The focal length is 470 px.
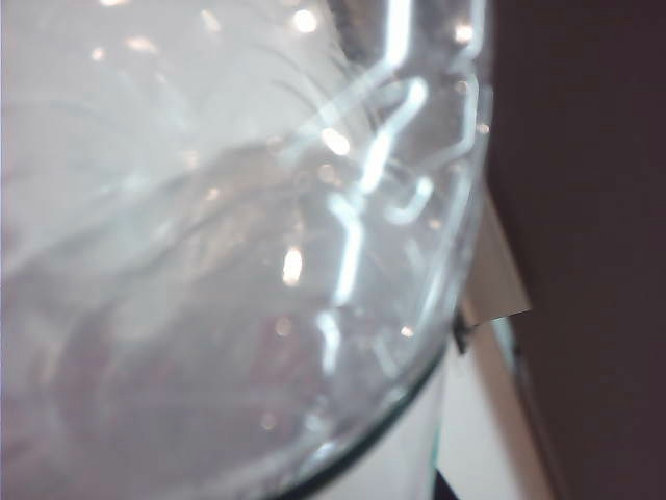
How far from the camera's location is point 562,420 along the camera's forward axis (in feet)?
1.701

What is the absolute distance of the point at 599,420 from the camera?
1.610 feet

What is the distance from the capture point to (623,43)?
38.9cm

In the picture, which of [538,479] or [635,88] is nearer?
[635,88]

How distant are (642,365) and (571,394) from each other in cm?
8.1

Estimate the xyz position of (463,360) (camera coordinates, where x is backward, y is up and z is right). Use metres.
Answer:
(-0.442, -0.105, 0.116)

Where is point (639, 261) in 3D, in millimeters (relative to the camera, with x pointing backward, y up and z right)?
(-428, -12, 270)

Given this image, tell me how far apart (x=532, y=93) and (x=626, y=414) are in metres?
0.326

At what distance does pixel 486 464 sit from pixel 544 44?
1.228 ft

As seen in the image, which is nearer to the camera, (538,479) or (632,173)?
(632,173)

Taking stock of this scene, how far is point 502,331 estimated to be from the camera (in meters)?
0.567

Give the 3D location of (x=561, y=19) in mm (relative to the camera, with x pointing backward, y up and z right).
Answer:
(-412, 199, 193)

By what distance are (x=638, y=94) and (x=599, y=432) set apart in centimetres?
33.6

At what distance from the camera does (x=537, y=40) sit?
1.406ft

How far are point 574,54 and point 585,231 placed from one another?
0.159 m

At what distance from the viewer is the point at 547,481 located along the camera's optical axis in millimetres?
561

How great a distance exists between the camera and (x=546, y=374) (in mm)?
514

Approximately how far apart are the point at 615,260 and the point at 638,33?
0.637 feet

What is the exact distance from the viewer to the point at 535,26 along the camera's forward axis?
426 mm

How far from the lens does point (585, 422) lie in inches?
19.77
